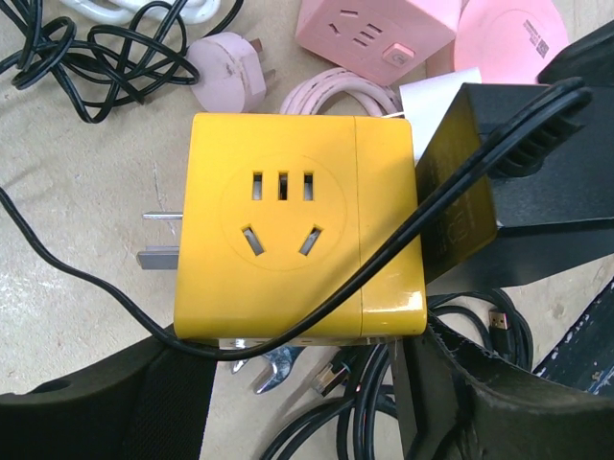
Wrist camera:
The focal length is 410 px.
What's the distance from my viewpoint to the surface at (x=499, y=354)?
(1) 190 millimetres
(2) 674 millimetres
(3) 441 millimetres
(4) 289 millimetres
4
i need the depth for the pink cube located at (x=373, y=34)
(1) 516 millimetres
(2) 313 millimetres
(3) 189 millimetres
3
whats closer to the camera the surface at (x=578, y=134) or the yellow socket located at (x=290, y=234)
(1) the yellow socket located at (x=290, y=234)
(2) the surface at (x=578, y=134)
2
What's the z-distance of the surface at (x=404, y=242) from the camera?
(1) 45 millimetres
(2) 86 millimetres
(3) 165 millimetres
(4) 318 millimetres
2
Camera-to-surface at (x=346, y=379) range?
(1) 531 millimetres
(2) 242 millimetres
(3) 1164 millimetres
2
What's the camera's distance to the surface at (x=117, y=331)?
(1) 437 millimetres
(2) 204 millimetres
2
For this image, is the surface at (x=88, y=402) less than 98 millimetres away from the camera?
(1) No
(2) Yes
2
